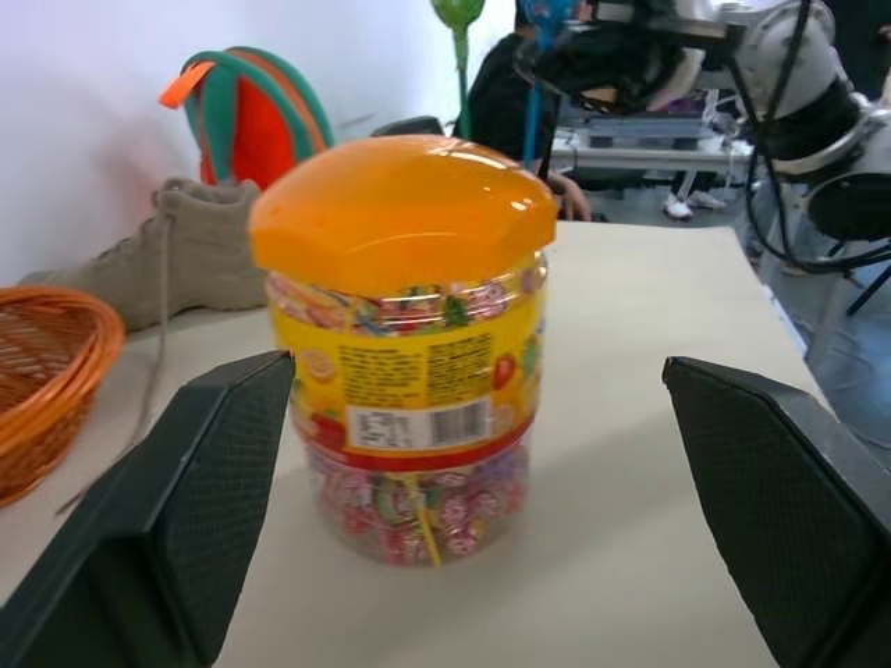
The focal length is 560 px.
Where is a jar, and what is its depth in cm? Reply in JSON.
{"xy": [405, 350], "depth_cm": 22.3}
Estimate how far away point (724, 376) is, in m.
0.085
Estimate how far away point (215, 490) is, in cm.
6.7
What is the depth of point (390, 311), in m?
0.215
